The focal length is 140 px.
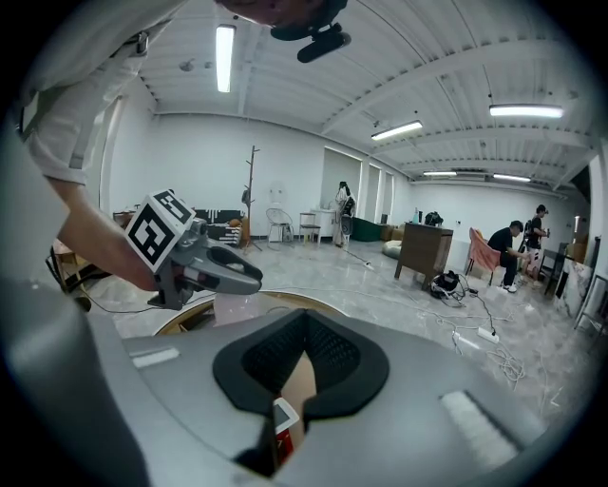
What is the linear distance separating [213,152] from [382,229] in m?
5.006

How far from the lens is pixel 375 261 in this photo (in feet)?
7.901

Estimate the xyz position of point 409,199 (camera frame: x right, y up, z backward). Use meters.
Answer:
(4.373, 1.738, -5.190)

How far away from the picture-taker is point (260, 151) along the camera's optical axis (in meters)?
2.813

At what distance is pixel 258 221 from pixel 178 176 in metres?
2.030

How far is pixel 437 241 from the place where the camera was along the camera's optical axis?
126.8 cm

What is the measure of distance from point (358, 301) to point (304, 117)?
12.059 ft

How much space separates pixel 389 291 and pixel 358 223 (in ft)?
8.768

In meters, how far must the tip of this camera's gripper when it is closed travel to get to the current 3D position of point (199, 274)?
0.123

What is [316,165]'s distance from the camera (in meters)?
3.404

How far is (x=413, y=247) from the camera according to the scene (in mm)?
1528

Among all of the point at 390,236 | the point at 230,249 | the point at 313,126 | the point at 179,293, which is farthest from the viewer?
the point at 390,236

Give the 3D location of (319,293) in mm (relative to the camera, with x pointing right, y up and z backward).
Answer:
(130, -513, -1342)

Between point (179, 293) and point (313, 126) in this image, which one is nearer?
point (179, 293)

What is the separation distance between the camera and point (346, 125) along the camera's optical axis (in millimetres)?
2787

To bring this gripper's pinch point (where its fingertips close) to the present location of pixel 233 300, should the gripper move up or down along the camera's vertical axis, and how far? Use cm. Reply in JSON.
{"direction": "down", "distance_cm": 2.6}

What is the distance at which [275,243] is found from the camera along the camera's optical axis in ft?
9.881

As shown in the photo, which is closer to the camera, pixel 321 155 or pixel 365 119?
pixel 365 119

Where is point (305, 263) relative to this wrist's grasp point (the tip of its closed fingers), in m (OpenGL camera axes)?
(-0.005, -0.288, -1.958)

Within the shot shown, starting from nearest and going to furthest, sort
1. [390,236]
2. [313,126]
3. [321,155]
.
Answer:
1. [313,126]
2. [321,155]
3. [390,236]

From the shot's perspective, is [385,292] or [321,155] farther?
[321,155]

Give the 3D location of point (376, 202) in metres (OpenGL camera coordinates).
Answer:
(2.545, 1.385, -4.812)

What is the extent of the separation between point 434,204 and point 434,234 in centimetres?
472.4

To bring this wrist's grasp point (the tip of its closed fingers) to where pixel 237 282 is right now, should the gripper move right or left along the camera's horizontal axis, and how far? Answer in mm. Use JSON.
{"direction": "left", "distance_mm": 79}

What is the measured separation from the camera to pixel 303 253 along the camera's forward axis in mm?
2528

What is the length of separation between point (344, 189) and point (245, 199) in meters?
2.108

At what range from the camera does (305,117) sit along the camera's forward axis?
2.670m
